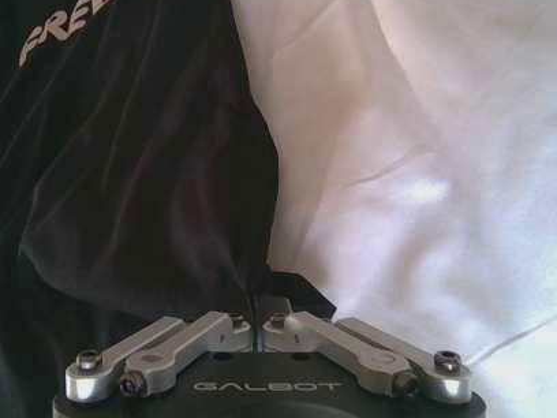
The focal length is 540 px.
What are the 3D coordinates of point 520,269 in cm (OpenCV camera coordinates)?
(9.3, 2.3, 21.8)

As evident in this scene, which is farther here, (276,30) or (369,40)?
(276,30)

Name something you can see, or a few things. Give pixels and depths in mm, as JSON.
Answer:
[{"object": "black cloth", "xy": [134, 167], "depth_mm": 339}]

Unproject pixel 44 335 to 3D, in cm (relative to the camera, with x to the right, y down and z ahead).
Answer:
(-14.4, 7.8, 32.0)

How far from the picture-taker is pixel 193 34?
0.37 m

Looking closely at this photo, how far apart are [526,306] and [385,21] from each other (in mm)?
165

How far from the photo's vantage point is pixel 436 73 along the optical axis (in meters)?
0.27

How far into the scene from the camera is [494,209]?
0.754ft

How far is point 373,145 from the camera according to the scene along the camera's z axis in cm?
26.8

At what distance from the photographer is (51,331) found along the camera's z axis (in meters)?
0.32

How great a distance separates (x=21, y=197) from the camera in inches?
15.90

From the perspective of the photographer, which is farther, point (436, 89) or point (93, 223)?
point (93, 223)

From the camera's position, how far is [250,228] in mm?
268

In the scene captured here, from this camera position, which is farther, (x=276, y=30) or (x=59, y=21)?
(x=59, y=21)

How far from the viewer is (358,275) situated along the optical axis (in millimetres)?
251

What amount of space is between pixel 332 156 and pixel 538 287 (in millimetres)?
111

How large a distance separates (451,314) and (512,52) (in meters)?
0.12

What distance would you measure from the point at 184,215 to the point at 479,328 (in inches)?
6.02
